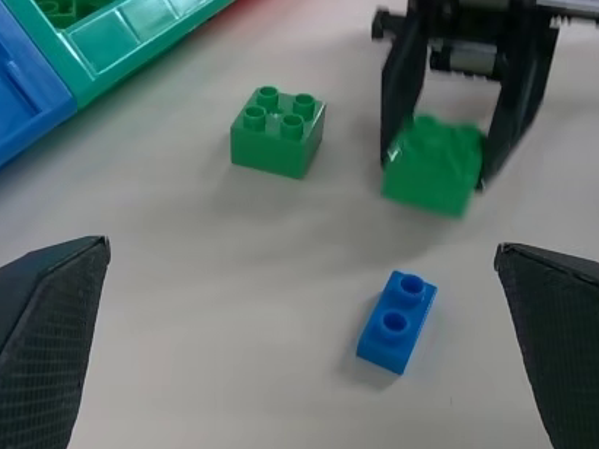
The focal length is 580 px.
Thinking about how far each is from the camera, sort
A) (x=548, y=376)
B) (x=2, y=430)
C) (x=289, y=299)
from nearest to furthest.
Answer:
(x=2, y=430) → (x=548, y=376) → (x=289, y=299)

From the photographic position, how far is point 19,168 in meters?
0.238

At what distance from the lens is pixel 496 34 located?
24.7 cm

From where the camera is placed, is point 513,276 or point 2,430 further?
point 513,276

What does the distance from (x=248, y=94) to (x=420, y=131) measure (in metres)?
0.094

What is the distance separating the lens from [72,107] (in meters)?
0.224

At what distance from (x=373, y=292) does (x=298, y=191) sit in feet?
0.191

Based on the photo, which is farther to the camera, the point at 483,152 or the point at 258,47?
the point at 258,47

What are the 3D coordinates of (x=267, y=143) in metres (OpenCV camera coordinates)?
(-0.013, -0.033, 0.236)

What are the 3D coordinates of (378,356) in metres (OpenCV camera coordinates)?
(0.024, 0.040, 0.175)

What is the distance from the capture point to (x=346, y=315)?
7.53 inches

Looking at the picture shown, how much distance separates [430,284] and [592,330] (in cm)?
11.5

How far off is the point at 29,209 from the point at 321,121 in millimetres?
124

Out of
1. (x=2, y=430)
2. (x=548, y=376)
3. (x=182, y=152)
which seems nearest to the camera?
(x=2, y=430)

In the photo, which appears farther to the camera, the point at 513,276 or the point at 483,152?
the point at 483,152

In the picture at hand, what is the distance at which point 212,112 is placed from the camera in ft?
0.892

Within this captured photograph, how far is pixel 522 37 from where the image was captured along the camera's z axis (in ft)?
0.767

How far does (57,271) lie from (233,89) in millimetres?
221

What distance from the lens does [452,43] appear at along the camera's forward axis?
25.5 centimetres

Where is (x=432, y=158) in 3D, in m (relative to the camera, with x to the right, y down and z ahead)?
(0.050, -0.025, 0.221)

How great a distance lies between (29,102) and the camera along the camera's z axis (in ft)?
0.690

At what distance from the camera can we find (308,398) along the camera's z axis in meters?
0.167

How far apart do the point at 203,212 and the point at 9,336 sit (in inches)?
6.41
